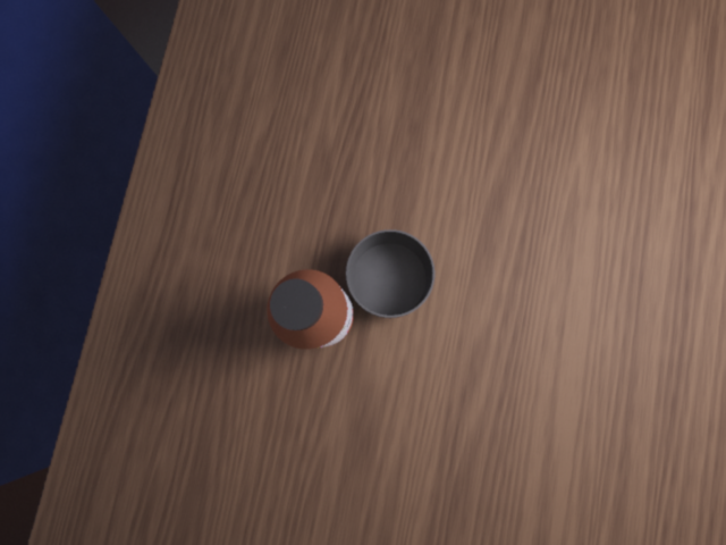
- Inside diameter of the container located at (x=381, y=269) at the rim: 6.8 cm
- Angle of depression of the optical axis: 82°
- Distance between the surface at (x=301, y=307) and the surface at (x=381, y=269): 14.8 cm
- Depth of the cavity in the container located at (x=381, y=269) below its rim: 3.9 cm
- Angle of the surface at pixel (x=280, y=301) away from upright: 90°
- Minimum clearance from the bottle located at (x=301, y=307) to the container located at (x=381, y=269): 0.4 cm
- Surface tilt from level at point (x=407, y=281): 0°
